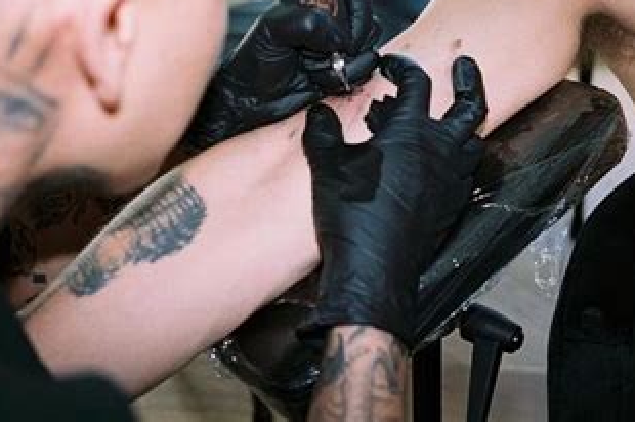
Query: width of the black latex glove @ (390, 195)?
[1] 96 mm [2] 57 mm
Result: [1]
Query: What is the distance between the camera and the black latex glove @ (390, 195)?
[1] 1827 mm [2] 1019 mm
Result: [2]
